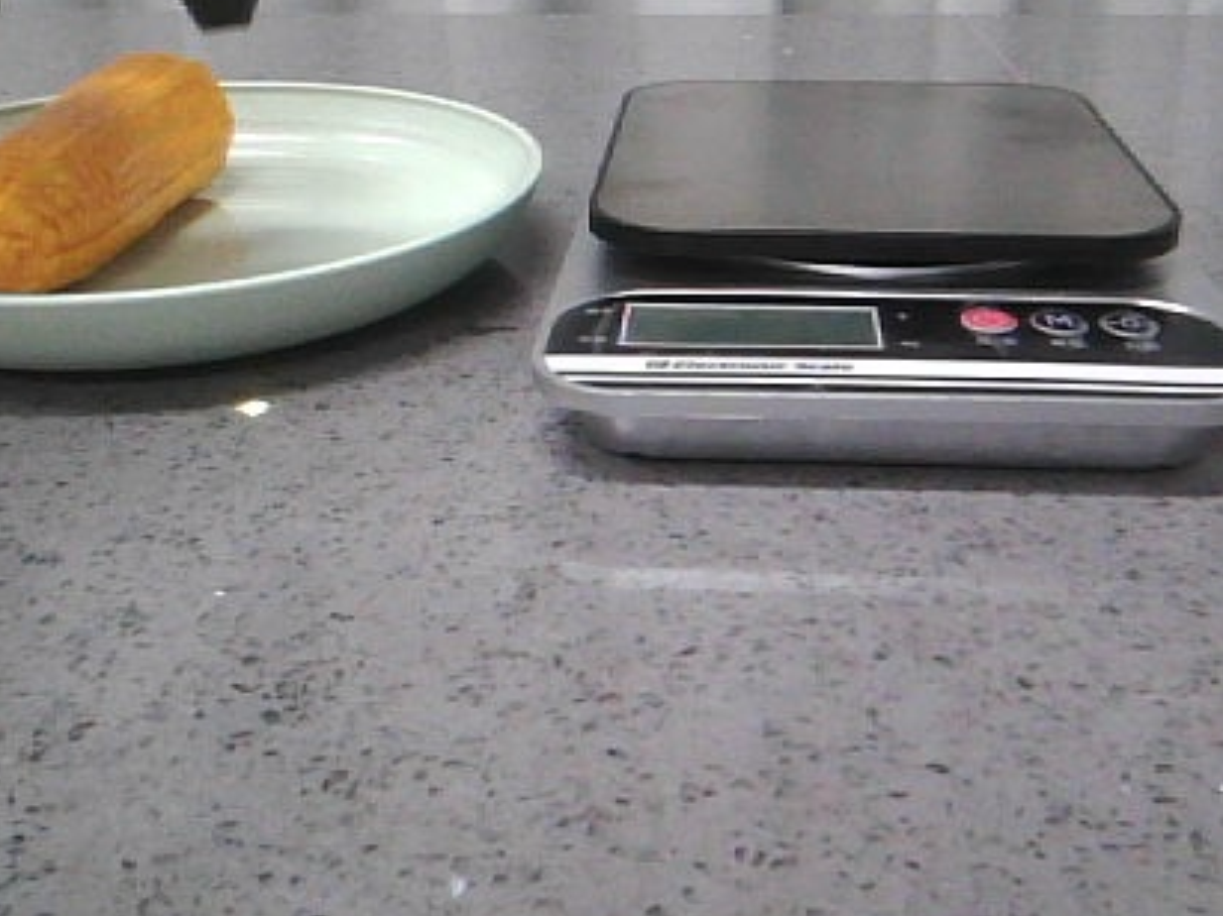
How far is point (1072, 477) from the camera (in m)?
0.29
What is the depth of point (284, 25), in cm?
78.1
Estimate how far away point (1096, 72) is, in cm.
84.2
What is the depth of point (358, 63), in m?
0.85
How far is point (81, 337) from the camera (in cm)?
30.7
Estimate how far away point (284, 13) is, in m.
0.78
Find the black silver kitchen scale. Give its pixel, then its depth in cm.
(846, 254), 32.3 cm
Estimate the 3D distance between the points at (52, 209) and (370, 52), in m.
0.52
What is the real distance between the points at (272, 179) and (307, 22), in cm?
35.3
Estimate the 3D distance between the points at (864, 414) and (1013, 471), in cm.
3.5
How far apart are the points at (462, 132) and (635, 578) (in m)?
0.21
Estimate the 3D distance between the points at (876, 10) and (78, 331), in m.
0.61
